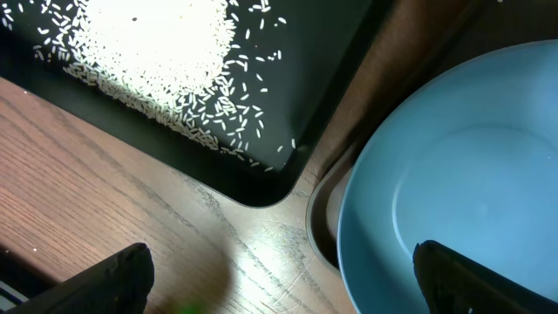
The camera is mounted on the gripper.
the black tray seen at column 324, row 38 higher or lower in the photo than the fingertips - higher
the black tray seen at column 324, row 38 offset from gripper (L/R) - 29 millimeters right
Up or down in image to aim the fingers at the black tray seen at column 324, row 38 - up
